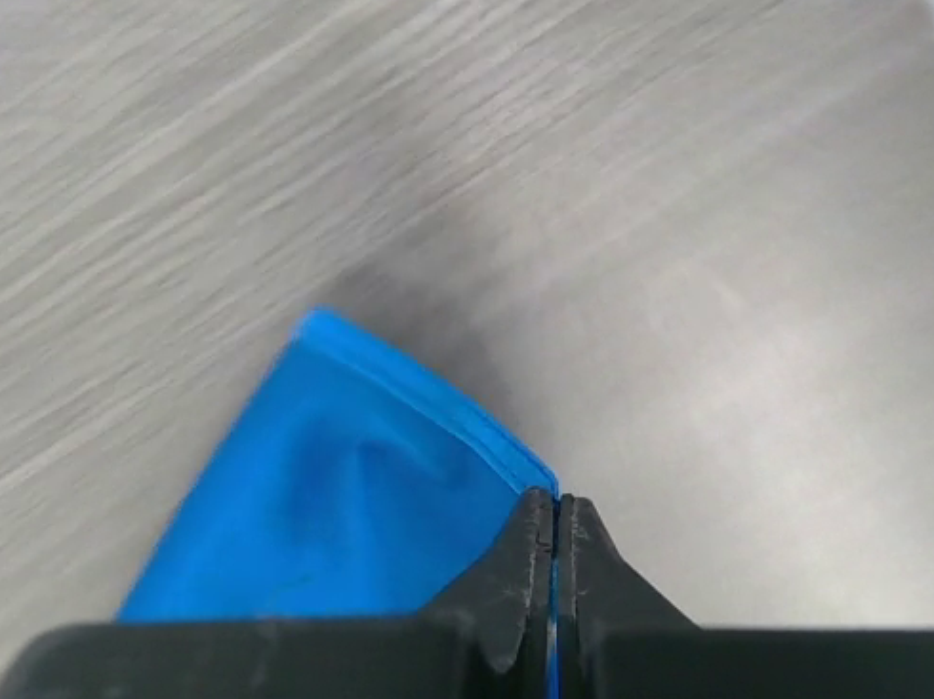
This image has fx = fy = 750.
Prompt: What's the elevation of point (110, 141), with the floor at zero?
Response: Point (110, 141) is 0.0 centimeters above the floor.

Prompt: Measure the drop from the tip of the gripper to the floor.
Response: To bring its tips level with the floor, the hand must descend 5.7 centimeters.

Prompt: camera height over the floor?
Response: The camera is 19.8 centimeters above the floor.

